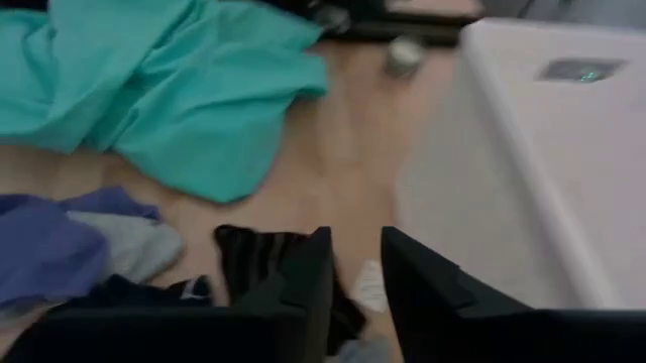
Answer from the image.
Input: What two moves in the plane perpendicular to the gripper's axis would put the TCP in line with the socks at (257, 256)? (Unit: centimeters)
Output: The sideways and vertical offset from the gripper's axis to the socks at (257, 256) is 8.1 cm left and 13.7 cm down.
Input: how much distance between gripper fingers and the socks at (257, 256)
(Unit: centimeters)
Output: The separation between the fingertips and the socks at (257, 256) measures 25.3 cm.
